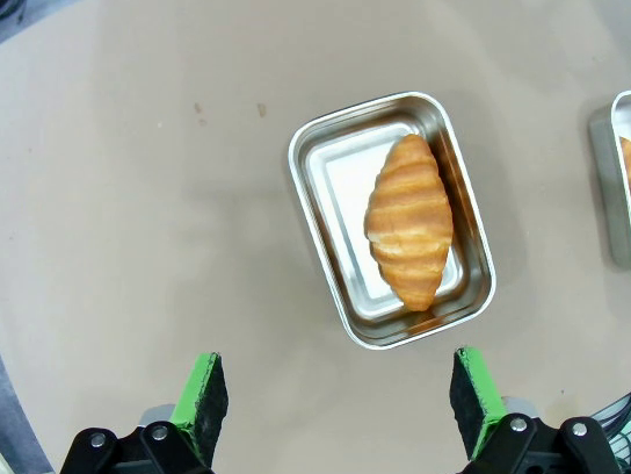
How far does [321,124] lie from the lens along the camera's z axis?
1.061 feet

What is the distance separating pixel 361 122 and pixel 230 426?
0.311 m

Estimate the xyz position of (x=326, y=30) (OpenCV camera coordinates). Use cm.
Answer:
(0.9, -18.5, 34.8)

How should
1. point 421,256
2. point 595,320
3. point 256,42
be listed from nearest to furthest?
point 421,256, point 256,42, point 595,320

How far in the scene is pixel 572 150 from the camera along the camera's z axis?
35.8cm

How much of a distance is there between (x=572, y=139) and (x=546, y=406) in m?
0.280

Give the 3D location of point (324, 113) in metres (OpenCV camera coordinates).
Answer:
(0.007, -0.107, 0.355)

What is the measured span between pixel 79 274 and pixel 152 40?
236 mm

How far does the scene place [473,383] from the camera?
107 mm

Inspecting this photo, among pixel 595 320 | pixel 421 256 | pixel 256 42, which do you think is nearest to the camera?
pixel 421 256

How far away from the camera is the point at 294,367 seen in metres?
0.376

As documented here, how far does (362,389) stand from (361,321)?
0.071m

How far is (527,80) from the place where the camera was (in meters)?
0.352

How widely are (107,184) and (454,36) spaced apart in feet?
1.155

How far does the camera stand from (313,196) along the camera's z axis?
35.9cm

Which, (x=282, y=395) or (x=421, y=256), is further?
(x=282, y=395)

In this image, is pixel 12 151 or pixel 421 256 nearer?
pixel 421 256

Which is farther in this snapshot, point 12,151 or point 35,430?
point 35,430

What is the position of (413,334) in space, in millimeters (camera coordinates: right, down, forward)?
(79, 78, 329)

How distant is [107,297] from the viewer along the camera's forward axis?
37.0 cm

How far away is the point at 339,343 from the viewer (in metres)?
0.374

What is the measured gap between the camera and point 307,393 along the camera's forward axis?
0.378 meters

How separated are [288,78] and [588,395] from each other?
0.460 metres
